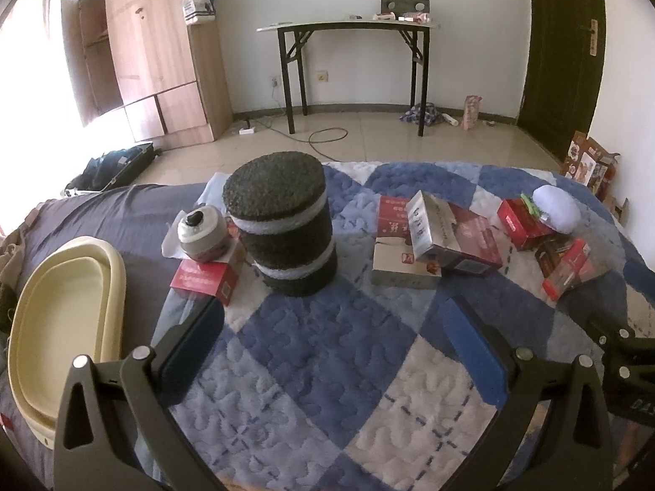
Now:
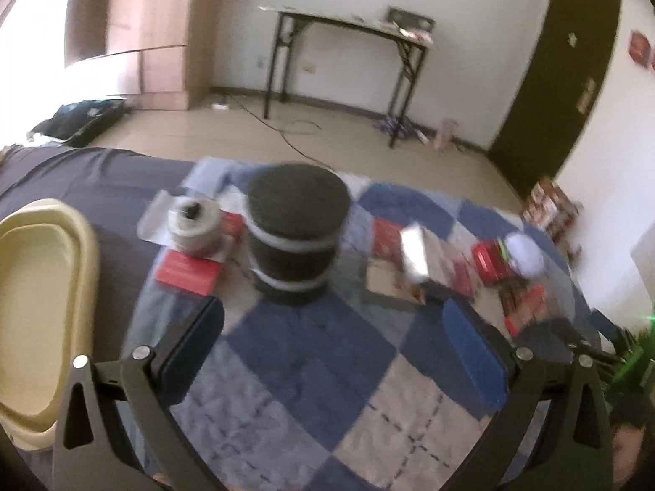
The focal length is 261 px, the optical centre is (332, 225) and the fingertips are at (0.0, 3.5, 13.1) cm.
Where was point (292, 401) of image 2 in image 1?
[302, 395]
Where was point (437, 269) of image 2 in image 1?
[448, 235]
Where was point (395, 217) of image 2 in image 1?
[406, 194]
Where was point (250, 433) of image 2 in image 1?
[259, 428]
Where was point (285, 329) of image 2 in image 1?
[294, 321]
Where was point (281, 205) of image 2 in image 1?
[252, 191]
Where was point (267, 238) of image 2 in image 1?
[243, 225]
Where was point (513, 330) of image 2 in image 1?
[553, 294]
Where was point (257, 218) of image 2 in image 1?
[232, 208]
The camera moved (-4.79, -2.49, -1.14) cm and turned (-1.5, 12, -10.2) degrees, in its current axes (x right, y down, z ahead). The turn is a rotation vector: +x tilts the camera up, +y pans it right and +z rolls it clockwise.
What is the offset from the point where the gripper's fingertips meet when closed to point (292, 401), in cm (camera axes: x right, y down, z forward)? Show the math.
Same point in image 1: (302, 395)
Lens distortion: large, but it mostly cancels out here
Corrected for the turn = (302, 395) rotated by (1.5, -12, 10.2) degrees = (215, 382)
Shift in x = 215 − 292 = -77 px
Pixels from centre = 215 − 332 = -117 px
Depth = (focal length × move right − pixels from centre × move ahead) ÷ shift = (261 × (-4.79) − (-117) × (-1.14)) ÷ (-77) = (-1250.19 − 133.38) ÷ (-77) = -1383.57 ÷ (-77) = 18.0 cm
Right of the camera ≈ -3.3 cm
Down from the camera ≈ 14.8 cm
From the fingertips = (right, down, depth) − fingertips = (-3.3, 14.8, 18.0) − (0.0, 3.5, 13.1) = (-3.3, 11.3, 4.9) cm
Is that point where the fingertips would close? no
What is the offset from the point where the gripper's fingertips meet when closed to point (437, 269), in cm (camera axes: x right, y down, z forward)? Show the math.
Same point in image 1: (448, 235)
Lens distortion: small
Corrected for the turn = (448, 235) rotated by (1.5, -12, 10.2) degrees = (385, 242)
Shift in x = 385 − 437 = -52 px
Pixels from centre = 385 − 332 = 53 px
Depth = (focal length × move right − pixels from centre × move ahead) ÷ shift = (261 × (-4.79) − 53 × (-1.14)) ÷ (-52) = (-1250.19 − (-60.42)) ÷ (-52) = -1189.77 ÷ (-52) = 22.9 cm
Right of the camera ≈ 9.9 cm
Down from the camera ≈ 4.1 cm
From the fingertips = (right, down, depth) − fingertips = (9.9, 4.1, 22.9) − (0.0, 3.5, 13.1) = (9.9, 0.6, 9.8) cm
Is that point where the fingertips would close? no
